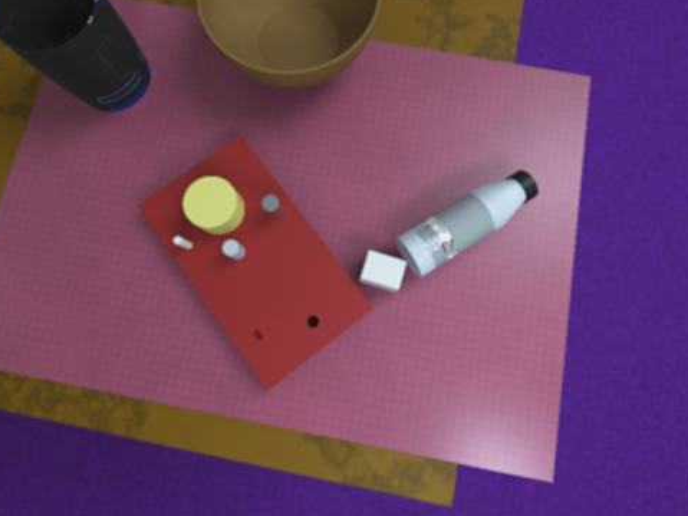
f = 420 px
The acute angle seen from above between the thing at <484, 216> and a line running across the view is 32 degrees.
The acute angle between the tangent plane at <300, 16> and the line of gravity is 90 degrees.
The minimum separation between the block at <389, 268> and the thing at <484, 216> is 0.005 m.
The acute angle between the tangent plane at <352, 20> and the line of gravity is 42 degrees.
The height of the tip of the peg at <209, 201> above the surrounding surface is 0.029 m.
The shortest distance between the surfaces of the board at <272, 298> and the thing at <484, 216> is 0.051 m.
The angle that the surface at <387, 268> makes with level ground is 0 degrees.
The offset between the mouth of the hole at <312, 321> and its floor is 0.016 m.
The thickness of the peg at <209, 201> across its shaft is 0.047 m.
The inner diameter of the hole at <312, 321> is 0.011 m.
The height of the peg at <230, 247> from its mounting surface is 0.022 m.
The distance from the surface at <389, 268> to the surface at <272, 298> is 0.111 m.
